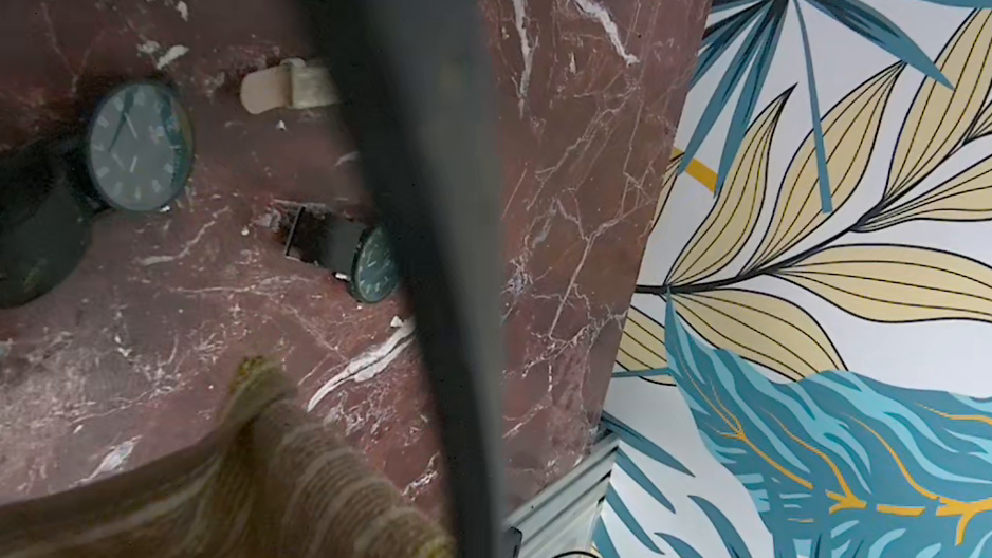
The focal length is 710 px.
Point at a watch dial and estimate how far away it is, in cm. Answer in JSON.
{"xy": [135, 149], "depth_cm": 22.2}
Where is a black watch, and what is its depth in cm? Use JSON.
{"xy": [347, 246], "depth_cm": 30.1}
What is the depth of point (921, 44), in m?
0.613
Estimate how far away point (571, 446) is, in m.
0.683
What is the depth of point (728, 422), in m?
0.732
